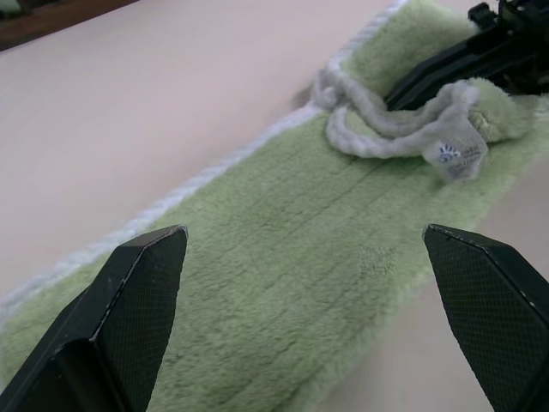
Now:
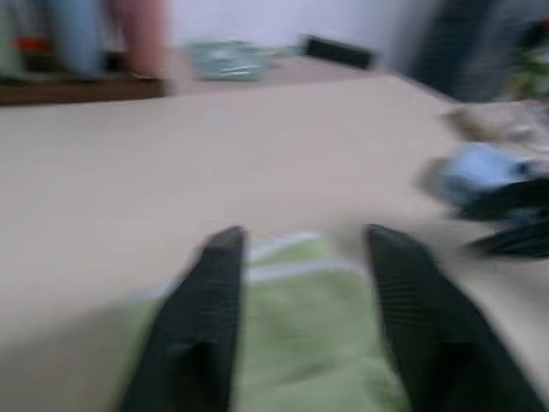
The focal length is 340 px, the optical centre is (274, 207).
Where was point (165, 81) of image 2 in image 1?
out of view
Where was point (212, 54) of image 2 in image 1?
out of view
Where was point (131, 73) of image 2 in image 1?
out of view
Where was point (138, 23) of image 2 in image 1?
out of view
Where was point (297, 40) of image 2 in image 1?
out of view
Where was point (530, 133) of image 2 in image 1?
out of view
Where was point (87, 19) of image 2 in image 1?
out of view
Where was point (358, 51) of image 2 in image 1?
out of view
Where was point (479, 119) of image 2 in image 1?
out of view
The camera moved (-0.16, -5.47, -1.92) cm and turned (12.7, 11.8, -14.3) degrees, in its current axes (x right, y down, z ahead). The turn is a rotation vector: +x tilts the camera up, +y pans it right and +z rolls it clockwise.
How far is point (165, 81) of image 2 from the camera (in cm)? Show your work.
Match in image 1: out of view, so can't triangulate
Estimated depth ≈ 43.7 cm
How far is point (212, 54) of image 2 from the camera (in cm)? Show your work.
Match in image 1: out of view, so can't triangulate
Estimated depth ≈ 61.5 cm
